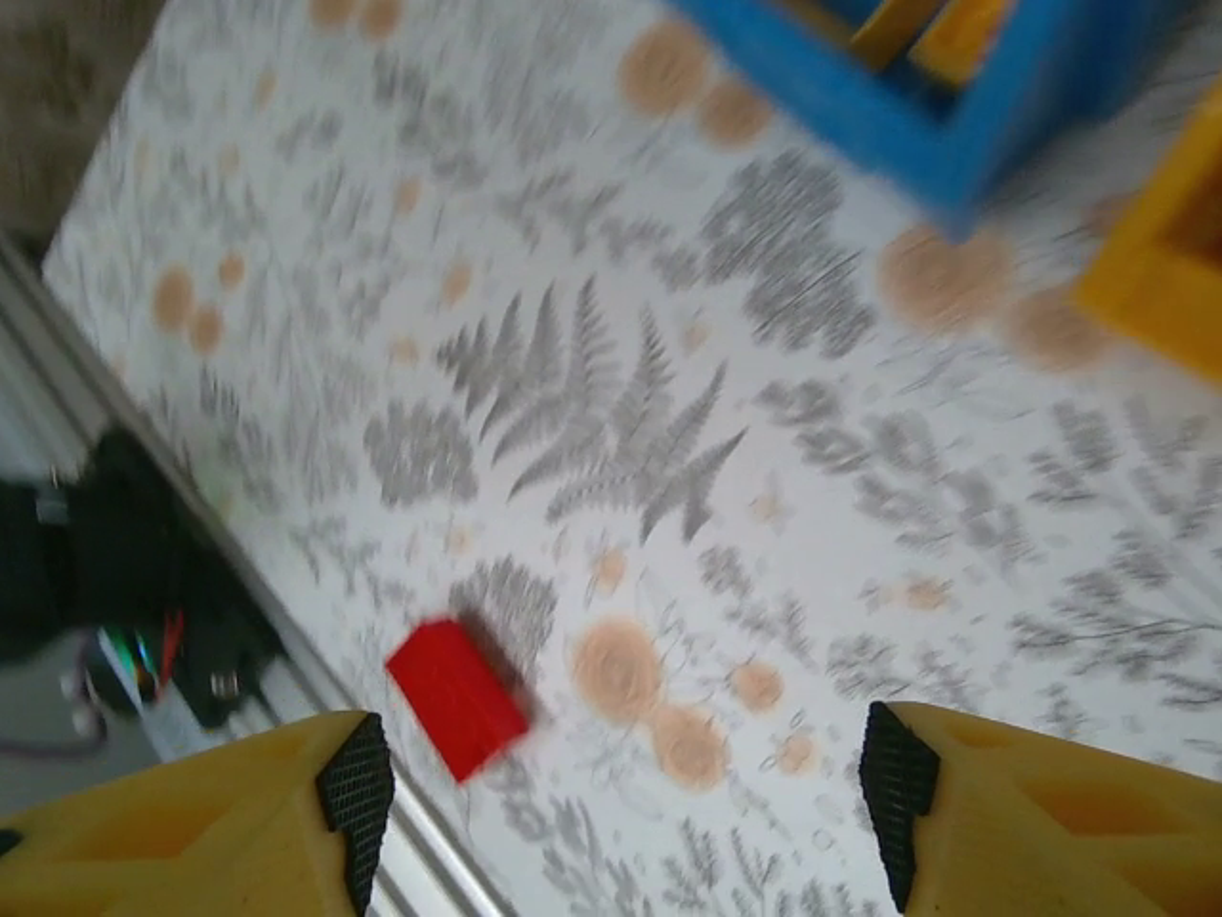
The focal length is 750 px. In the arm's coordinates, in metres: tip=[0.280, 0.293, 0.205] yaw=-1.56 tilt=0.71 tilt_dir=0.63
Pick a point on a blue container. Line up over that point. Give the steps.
Blue container: pixel (1066, 62)
Spot straight below the gripper: (860, 612)
Gap right in the image ≈ 0.070 m
Gap up in the image ≈ 0.143 m
Image right, in the arm's axes = (cos(yaw), sin(yaw)) = (cos(-1.56), sin(-1.56)) = (0.011, -1.000)
Image up, in the arm's axes = (-sin(yaw), cos(yaw)) = (1.000, 0.011)
Move = gap right × image right + gap up × image up = 0.070 × (0.011, -1.000) + 0.143 × (1.000, 0.011) = (0.144, -0.068) m
New position = tip + move = (0.280, 0.293) + (0.144, -0.068) = (0.424, 0.225) m
Distance to move = √(0.144² + (-0.068)²) = 0.159 m
Lined up already (within 0.02 m)? 0.159 ≥ 0.02, so no
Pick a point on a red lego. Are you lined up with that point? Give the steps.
Red lego: pixel (468, 715)
Spot straight below the gripper: (860, 612)
Gap right in the image ≈ -0.154 m
Gap up in the image ≈ -0.043 m
Image right, in the arm's axes = (cos(yaw), sin(yaw)) = (cos(-1.56), sin(-1.56)) = (0.011, -1.000)
Image up, in the arm's axes = (-sin(yaw), cos(yaw)) = (1.000, 0.011)
Move = gap right × image right + gap up × image up = -0.154 × (0.011, -1.000) + (-0.043) × (1.000, 0.011) = (-0.045, 0.154) m
New position = tip + move = (0.280, 0.293) + (-0.045, 0.154) = (0.235, 0.447) m
Distance to move = √((-0.045)² + 0.154²) = 0.160 m
Lined up (within 0.02 m)? 0.160 ≥ 0.02, so no
